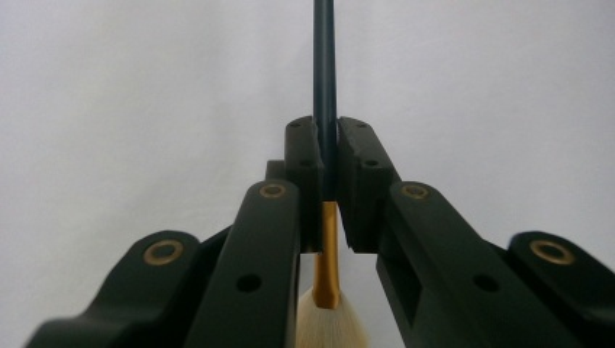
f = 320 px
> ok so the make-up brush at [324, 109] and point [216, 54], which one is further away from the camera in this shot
Point [216, 54]
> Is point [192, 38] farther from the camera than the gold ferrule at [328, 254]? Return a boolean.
True
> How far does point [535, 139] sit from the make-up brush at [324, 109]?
12.7 cm
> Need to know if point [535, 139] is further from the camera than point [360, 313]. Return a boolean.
True
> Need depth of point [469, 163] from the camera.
16.1 cm
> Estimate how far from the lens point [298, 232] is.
7.2 cm
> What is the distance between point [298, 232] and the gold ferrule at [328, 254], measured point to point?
3.3 cm
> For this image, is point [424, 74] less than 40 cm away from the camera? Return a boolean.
True
